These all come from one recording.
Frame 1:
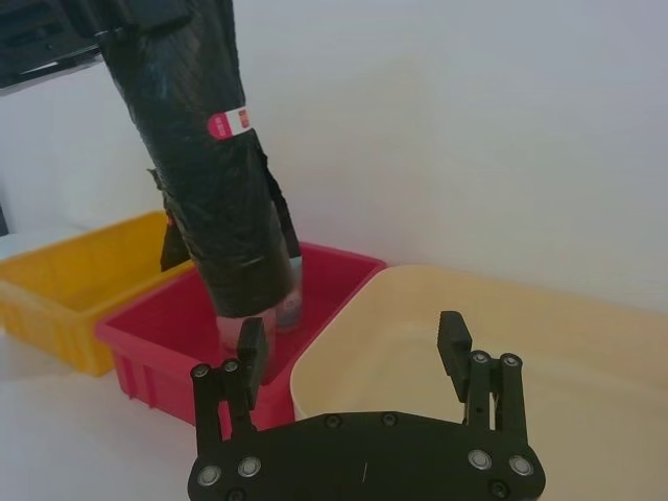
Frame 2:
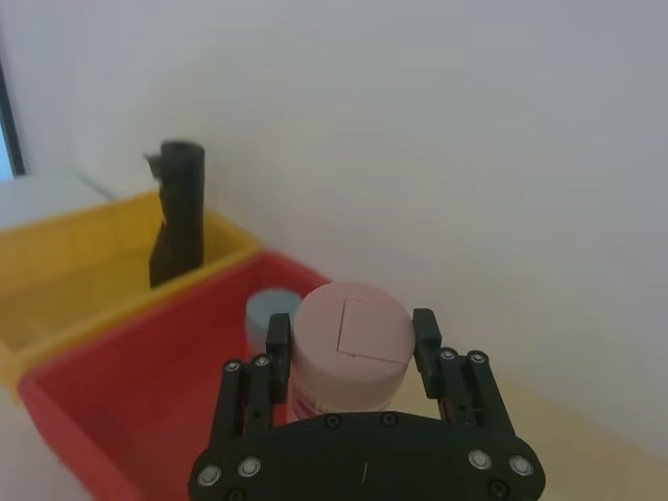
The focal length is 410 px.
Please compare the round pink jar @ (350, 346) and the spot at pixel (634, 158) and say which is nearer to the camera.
The round pink jar @ (350, 346) sits closer.
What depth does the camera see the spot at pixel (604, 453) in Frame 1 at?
About 31.7cm.
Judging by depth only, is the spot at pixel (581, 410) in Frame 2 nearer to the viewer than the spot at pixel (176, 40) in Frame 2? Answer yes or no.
yes
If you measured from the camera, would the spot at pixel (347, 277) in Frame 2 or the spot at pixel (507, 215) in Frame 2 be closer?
the spot at pixel (507, 215) in Frame 2
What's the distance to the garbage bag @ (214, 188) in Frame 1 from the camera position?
It's about 17.7cm away.
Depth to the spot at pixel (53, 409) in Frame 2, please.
Its depth is about 24.6cm.
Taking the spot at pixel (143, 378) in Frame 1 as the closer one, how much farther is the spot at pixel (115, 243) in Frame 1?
Something like 20.1cm.
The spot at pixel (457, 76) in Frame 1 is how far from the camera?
About 36.8cm from the camera.
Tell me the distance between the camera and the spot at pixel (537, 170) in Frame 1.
Estimated at 37.1cm.
